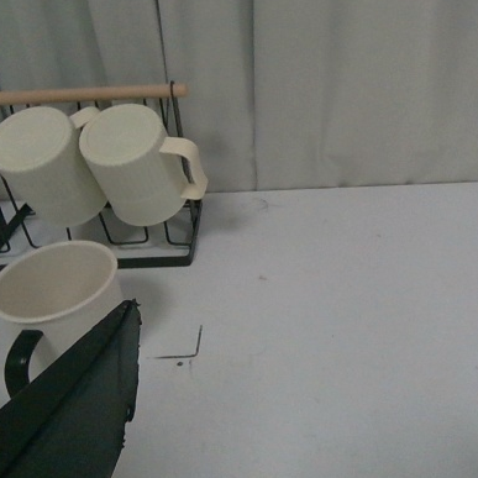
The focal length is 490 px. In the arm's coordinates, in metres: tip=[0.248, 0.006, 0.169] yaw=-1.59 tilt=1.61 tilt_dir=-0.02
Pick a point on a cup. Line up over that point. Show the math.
Cup: at (58, 285)
Going straight down, the gripper lands: below the image
Error right in the image ≈ -0.207 m
Error up in the image ≈ 0.261 m
Image right, in the arm's axes = (cos(yaw), sin(yaw)) = (cos(-1.59), sin(-1.59)) = (-0.019, -1.000)
Image up, in the arm's axes = (-sin(yaw), cos(yaw)) = (1.000, -0.019)
Move = error right × image right + error up × image up = -0.207 × (-0.019, -1.000) + 0.261 × (1.000, -0.019) = (0.265, 0.202) m
New position = tip + move = (0.248, 0.006) + (0.265, 0.202) = (0.513, 0.208) m
Length of the move = √(0.265² + 0.202²) = 0.333 m
Lined up already (within 0.02 m)? 0.333 ≥ 0.02, so no
